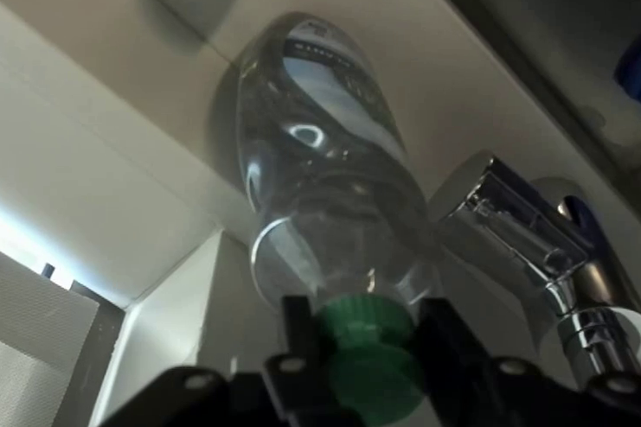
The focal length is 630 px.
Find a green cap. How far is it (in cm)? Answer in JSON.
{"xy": [376, 384], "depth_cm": 15.3}
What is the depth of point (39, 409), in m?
0.285
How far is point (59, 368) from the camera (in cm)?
30.2
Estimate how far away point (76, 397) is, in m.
0.303
